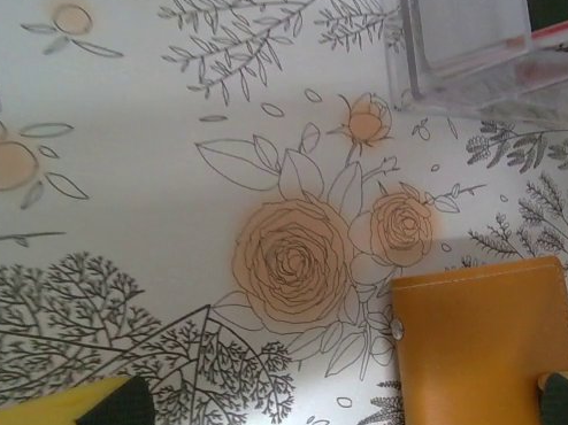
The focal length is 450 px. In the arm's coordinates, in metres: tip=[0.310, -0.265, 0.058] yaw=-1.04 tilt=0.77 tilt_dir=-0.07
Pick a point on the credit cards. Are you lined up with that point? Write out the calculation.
Credit cards: pixel (558, 2)
Where the gripper would land if lowered vertically: (275, 371)
Offset right in the image ≈ 0.074 m
Offset up in the image ≈ 0.112 m
Image right, in the arm's axes = (cos(yaw), sin(yaw)) = (cos(-1.04), sin(-1.04)) = (0.506, -0.862)
Image up, in the arm's axes = (-sin(yaw), cos(yaw)) = (0.862, 0.506)
Move = offset right × image right + offset up × image up = 0.074 × (0.506, -0.862) + 0.112 × (0.862, 0.506) = (0.134, -0.007) m
Target = tip + move = (0.310, -0.265) + (0.134, -0.007) = (0.444, -0.272) m
Length of the move = √(0.134² + (-0.007)²) = 0.134 m
Lined up (within 0.02 m)? 0.134 ≥ 0.02, so no
